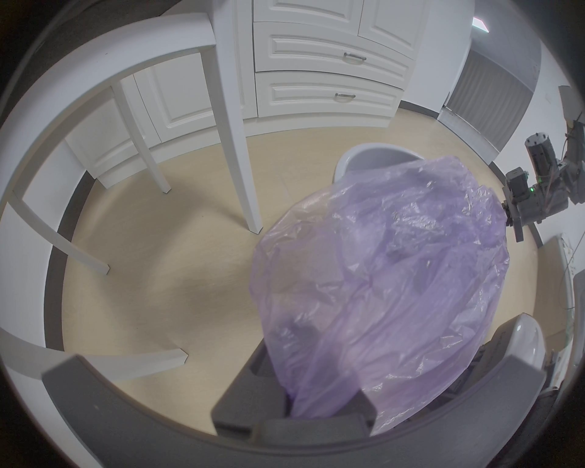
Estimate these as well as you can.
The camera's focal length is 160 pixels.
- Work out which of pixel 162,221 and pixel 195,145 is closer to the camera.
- pixel 162,221
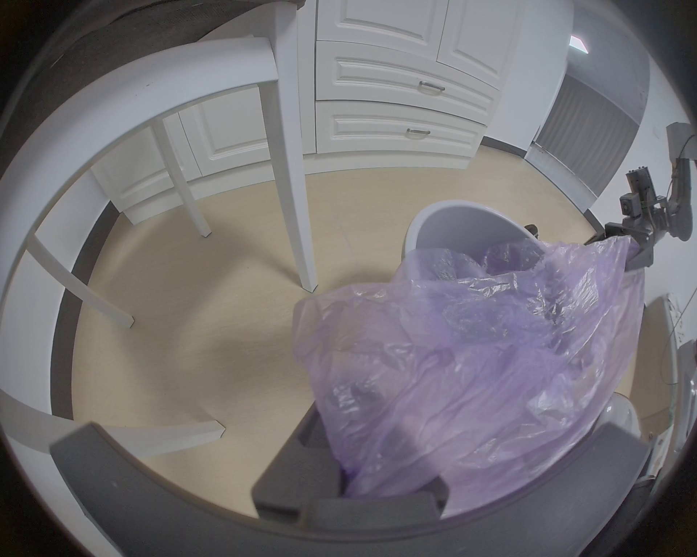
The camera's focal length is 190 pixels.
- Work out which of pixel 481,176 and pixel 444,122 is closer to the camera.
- pixel 444,122
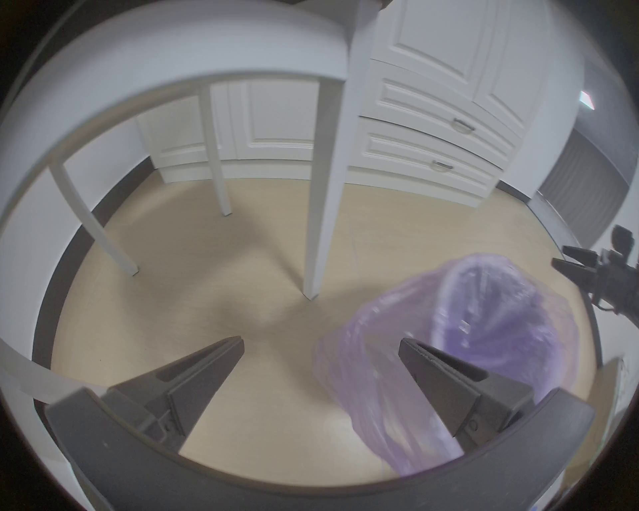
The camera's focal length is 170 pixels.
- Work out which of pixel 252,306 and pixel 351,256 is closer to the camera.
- pixel 252,306
